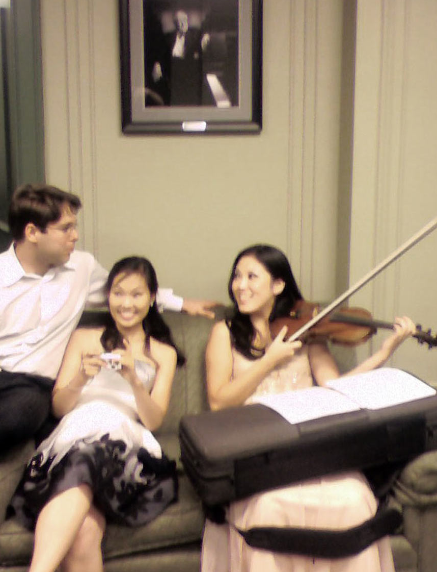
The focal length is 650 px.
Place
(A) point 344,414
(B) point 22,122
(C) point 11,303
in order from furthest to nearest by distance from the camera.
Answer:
(B) point 22,122, (C) point 11,303, (A) point 344,414

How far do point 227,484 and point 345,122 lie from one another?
5.20ft

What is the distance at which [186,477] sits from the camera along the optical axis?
1897mm

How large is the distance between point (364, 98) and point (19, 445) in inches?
67.8

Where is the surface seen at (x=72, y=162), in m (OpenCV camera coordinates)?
(-0.58, -0.49, 2.56)

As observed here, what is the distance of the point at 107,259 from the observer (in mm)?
2633

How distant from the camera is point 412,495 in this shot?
5.74 ft

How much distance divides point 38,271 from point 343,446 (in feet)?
3.55

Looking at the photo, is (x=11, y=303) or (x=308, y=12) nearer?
(x=11, y=303)

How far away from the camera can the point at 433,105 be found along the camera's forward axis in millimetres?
2510

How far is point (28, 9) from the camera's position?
241cm

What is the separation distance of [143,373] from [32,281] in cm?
45

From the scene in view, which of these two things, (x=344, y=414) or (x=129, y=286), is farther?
(x=129, y=286)

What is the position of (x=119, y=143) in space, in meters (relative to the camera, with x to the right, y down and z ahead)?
(-0.39, -0.56, 2.58)

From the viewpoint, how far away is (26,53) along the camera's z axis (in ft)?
8.02

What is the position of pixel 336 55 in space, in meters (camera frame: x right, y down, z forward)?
(0.47, -0.92, 2.61)

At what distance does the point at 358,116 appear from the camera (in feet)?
8.09

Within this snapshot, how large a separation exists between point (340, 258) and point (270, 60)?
33.0 inches

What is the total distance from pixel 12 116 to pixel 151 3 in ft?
2.25

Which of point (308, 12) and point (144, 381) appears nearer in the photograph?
point (144, 381)

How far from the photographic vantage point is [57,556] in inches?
62.0

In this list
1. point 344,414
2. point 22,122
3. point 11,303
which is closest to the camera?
point 344,414

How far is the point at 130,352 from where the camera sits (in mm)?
2047
